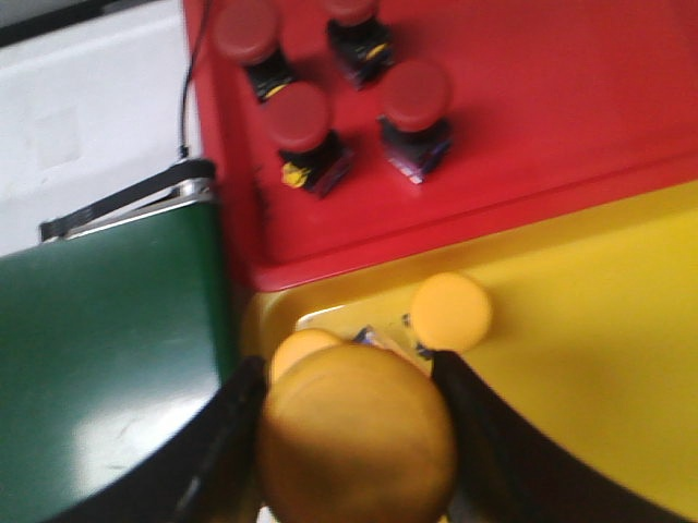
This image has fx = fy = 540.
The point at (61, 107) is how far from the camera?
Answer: Along the camera's viewing axis, the point at (61, 107) is 15.7in out.
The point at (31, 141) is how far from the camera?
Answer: The depth of the point at (31, 141) is 15.5in.
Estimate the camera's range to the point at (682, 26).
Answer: Relative to the camera, the point at (682, 26) sits at a depth of 13.7in.
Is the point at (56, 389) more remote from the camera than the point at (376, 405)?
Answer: yes
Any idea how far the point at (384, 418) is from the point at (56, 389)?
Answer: In the real scene, the point at (384, 418) and the point at (56, 389) are separated by 9.6in, point to point.
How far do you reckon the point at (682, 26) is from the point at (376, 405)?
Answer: The distance of the point at (682, 26) from the point at (376, 405) is about 14.7in.
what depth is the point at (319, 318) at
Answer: The point at (319, 318) appears at a camera distance of 13.0in.
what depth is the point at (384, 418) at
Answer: The camera is separated from the point at (384, 418) by 3.5in.
